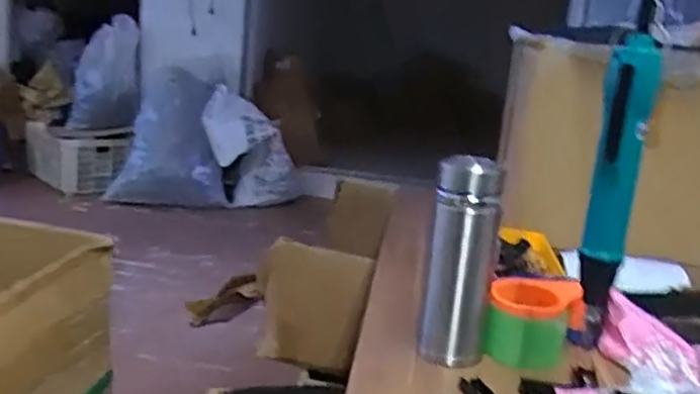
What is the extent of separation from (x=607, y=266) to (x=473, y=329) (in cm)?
19.7

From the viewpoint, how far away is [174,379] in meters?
2.115

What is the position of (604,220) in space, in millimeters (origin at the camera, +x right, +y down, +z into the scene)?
(200, 19, 557)

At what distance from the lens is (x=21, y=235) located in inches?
30.50

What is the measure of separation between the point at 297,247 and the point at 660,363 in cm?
89.9

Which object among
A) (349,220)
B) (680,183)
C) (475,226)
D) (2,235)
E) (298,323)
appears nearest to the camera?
(475,226)

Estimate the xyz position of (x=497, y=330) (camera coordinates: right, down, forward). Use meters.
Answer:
(0.154, 0.140, 0.741)

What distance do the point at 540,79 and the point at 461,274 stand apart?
50.2 centimetres

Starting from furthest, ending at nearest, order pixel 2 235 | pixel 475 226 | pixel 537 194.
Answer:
1. pixel 537 194
2. pixel 2 235
3. pixel 475 226

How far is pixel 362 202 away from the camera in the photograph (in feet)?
5.664

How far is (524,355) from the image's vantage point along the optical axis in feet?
2.480

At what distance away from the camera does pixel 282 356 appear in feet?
5.043

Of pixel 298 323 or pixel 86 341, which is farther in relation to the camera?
pixel 298 323

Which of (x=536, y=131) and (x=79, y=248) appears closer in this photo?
(x=79, y=248)

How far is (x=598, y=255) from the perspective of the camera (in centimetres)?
56.3

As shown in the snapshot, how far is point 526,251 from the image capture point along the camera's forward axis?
40.80 inches

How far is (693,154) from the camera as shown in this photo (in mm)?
1110

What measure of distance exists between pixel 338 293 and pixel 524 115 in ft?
1.853

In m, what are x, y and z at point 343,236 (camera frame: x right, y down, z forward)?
(-0.016, 0.098, 1.727)

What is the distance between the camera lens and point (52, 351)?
0.653 metres

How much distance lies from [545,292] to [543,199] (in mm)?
498

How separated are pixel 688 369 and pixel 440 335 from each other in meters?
0.242

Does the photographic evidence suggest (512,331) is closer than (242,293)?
Yes
